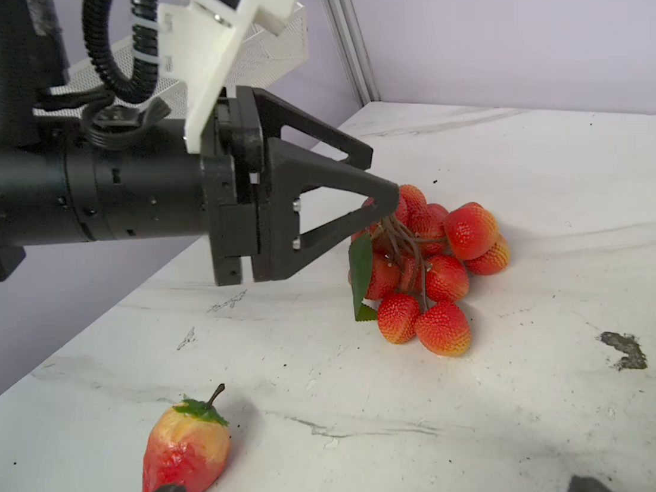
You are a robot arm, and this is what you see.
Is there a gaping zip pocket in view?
no
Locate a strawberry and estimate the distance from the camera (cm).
<185, 451>, 27.2 centimeters
